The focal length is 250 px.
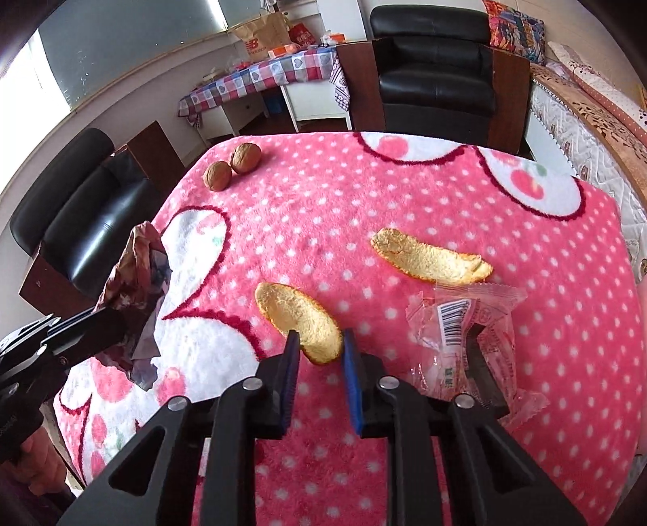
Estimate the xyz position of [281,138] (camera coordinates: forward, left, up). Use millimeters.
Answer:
(260, 47, 161)

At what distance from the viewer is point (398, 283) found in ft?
0.470

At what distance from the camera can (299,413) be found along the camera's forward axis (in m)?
0.115

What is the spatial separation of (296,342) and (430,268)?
8.7 cm

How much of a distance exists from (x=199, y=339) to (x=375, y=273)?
0.412 ft

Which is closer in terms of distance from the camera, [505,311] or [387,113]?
[505,311]

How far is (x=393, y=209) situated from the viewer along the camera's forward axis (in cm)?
17.4

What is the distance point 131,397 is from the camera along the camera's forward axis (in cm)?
13.5

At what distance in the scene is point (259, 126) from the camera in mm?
1656

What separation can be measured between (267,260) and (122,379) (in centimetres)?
16.4

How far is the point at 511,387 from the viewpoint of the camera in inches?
3.24

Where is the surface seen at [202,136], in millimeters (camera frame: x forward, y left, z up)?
(1631, 969, 1127)

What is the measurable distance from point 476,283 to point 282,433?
118mm

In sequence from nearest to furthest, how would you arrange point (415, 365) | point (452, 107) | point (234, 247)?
point (415, 365) < point (234, 247) < point (452, 107)

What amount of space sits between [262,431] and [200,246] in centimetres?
18.6

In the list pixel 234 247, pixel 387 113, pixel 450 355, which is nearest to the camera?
pixel 450 355

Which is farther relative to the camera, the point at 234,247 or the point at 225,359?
the point at 234,247

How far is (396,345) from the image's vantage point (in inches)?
4.91

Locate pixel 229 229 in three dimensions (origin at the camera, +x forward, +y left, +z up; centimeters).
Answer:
(20.8, 8.1, 4.0)

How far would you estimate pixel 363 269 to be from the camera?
15.4cm

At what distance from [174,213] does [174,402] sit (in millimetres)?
245

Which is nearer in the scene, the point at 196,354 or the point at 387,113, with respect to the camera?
the point at 196,354

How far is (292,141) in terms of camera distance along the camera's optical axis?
25.1 centimetres
